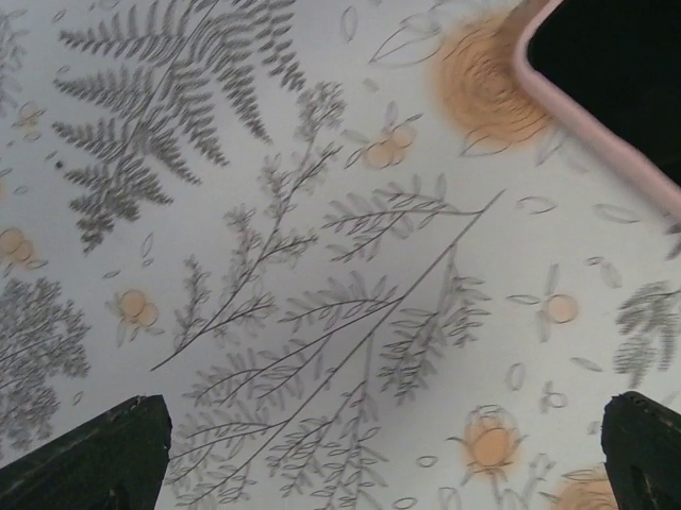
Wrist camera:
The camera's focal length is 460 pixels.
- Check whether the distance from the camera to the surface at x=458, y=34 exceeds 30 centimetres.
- no
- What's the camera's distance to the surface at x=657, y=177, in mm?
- Close to 134 millimetres.
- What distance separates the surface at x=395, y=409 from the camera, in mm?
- About 150 millimetres from the camera.
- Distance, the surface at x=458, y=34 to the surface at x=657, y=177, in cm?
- It comes to 8.0 centimetres.
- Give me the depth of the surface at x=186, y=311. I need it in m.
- It's about 0.170 metres away.
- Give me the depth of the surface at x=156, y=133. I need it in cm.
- 17.8 centimetres from the camera.
